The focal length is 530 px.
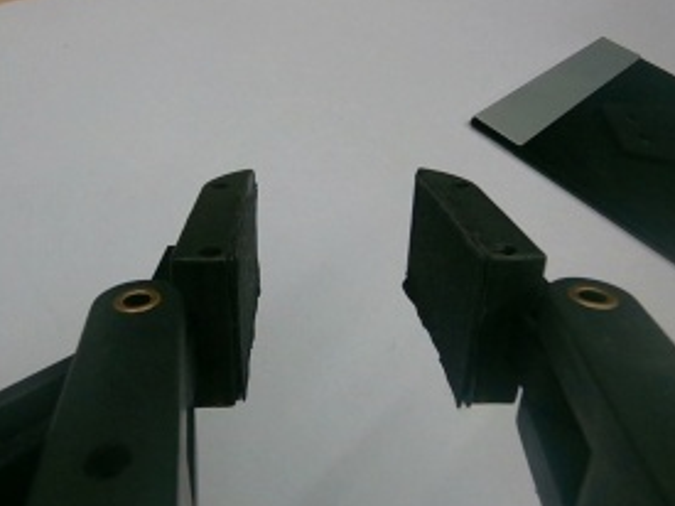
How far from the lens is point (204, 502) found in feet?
0.479

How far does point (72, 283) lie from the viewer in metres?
0.180

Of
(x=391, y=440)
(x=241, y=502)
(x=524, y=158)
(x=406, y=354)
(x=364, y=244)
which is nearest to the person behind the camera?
(x=241, y=502)

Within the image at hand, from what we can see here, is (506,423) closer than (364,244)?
Yes

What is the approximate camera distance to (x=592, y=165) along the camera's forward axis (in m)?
0.279

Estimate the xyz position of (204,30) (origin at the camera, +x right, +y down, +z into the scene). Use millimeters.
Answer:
(-76, -128, 298)

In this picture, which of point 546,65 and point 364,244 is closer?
point 364,244

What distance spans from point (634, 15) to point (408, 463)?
0.413 metres

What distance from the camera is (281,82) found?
0.279 m

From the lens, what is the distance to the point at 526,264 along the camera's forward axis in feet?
0.269

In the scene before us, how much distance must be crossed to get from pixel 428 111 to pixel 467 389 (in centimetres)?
22.1

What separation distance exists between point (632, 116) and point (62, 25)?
32.4cm

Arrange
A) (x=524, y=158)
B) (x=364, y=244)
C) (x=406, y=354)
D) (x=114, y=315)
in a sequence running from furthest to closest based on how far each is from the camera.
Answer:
(x=524, y=158) > (x=364, y=244) > (x=406, y=354) > (x=114, y=315)

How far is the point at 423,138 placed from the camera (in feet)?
0.889

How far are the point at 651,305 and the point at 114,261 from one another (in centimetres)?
21.4

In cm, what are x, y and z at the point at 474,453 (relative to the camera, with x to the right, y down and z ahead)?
(4.3, 6.3, 17.2)

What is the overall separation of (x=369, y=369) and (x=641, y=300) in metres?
0.125

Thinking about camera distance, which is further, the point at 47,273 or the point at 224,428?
the point at 47,273

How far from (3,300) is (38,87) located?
122mm

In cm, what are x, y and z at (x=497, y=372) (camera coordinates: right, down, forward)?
(2.6, 1.9, 8.9)

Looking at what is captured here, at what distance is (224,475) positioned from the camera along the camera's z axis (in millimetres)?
151

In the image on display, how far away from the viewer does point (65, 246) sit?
0.619 feet

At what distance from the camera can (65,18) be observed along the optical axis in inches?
11.08
